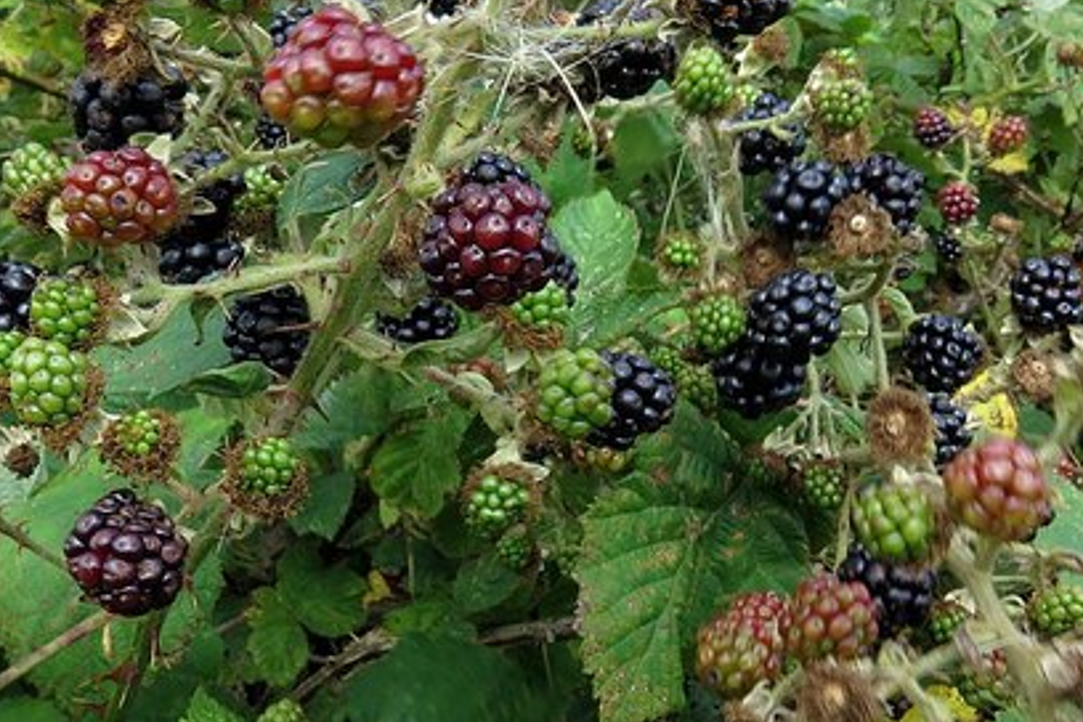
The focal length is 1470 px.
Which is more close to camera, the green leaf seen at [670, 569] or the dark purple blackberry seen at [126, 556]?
the dark purple blackberry

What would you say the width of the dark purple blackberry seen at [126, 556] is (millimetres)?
18 millimeters

